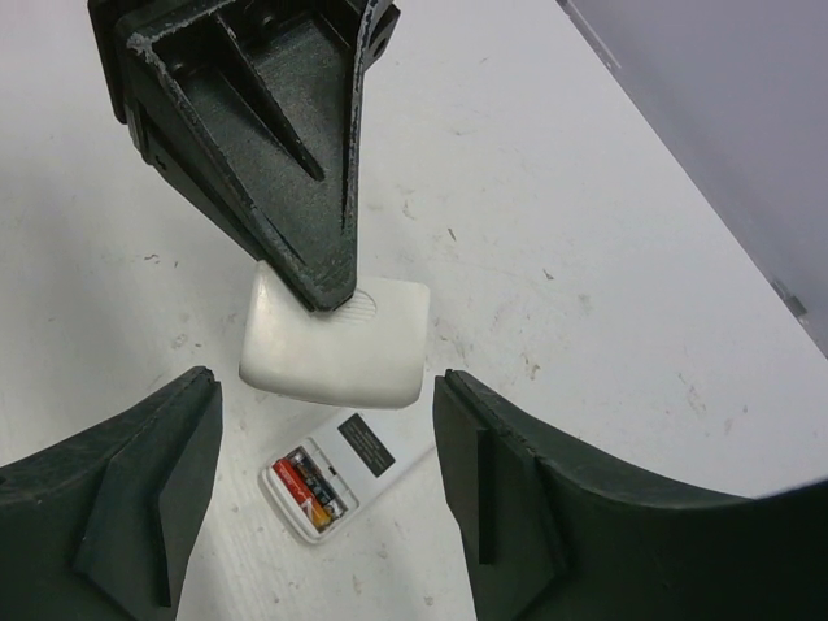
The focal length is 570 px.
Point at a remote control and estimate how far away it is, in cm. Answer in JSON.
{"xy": [364, 452], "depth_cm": 33.1}
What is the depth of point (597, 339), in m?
0.463
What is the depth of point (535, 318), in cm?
45.1
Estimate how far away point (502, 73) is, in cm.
60.9
